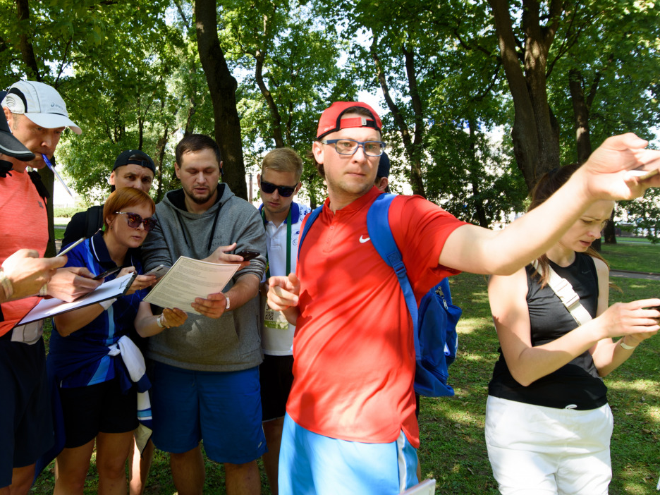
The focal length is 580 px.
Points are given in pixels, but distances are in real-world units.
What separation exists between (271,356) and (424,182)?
19781 mm

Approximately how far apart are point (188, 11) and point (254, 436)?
78.9ft

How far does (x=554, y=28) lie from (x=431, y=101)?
40.9 feet

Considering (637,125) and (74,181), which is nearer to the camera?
(637,125)

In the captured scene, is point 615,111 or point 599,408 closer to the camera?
point 599,408

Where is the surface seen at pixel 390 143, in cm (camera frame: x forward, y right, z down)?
(2281, 229, -408)

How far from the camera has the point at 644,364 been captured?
7.88 meters

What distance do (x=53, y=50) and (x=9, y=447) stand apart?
12.6 m

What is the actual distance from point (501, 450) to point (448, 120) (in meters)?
21.1

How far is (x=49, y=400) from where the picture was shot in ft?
8.68

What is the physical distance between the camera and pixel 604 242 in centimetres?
3020

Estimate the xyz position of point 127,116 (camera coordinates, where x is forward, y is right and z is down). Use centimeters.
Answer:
(2485, -910, -590)

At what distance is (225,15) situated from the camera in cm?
2001

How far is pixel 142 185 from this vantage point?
327 cm

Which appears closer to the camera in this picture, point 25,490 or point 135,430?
point 25,490

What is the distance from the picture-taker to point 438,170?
883 inches

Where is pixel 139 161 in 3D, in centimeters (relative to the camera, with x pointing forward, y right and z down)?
(332, -114, -51)

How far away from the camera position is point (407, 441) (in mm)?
2133

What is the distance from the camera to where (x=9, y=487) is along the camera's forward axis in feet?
7.83

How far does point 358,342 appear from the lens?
84.8 inches

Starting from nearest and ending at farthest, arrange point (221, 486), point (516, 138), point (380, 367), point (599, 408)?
point (380, 367) → point (599, 408) → point (221, 486) → point (516, 138)

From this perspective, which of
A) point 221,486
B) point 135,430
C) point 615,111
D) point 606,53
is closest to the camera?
point 135,430

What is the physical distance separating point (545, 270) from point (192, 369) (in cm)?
180
